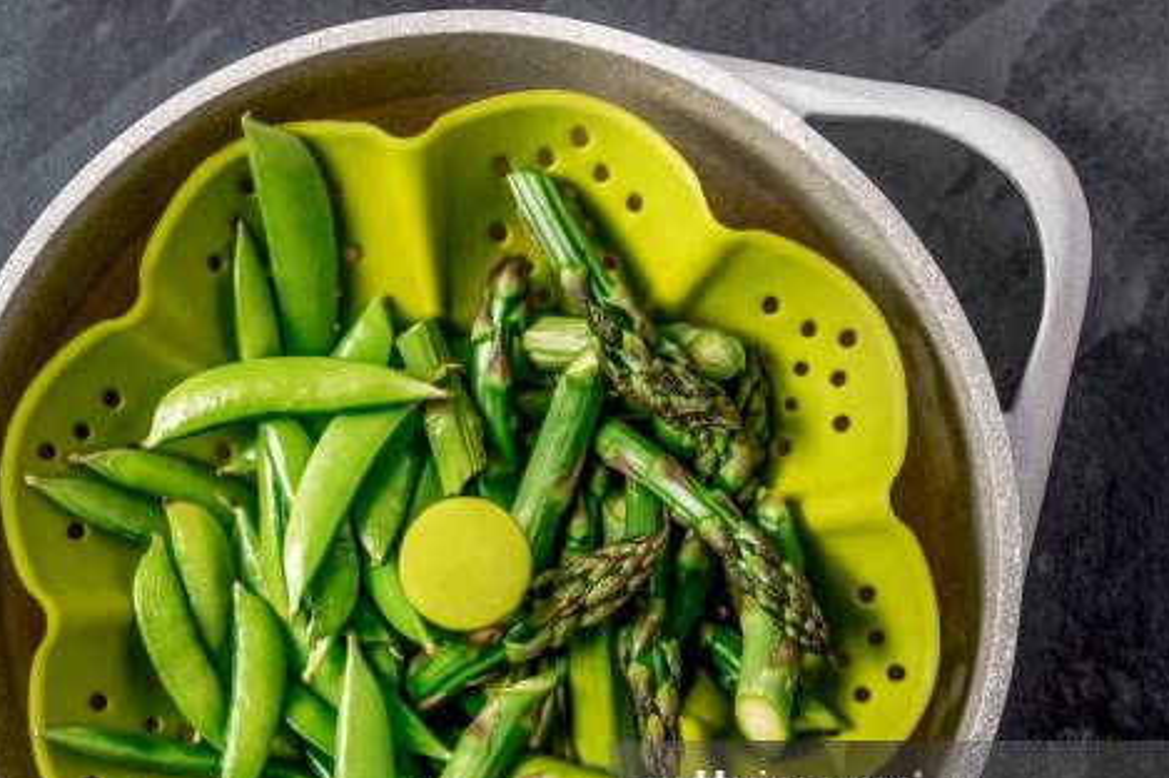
I want to know how far the asparagus spear @ column 636, row 342 is from the camera.
[A] 461mm
[B] 235mm
[C] 646mm
[D] 329mm
[C]
What's the distance from my viewpoint to the pot handle @ column 1033, row 188?
[A] 341mm
[B] 1248mm
[C] 652mm
[C]
What's the camera's distance to the cooking pot?
[A] 238mm
[B] 142mm
[C] 399mm
[D] 668mm
[D]
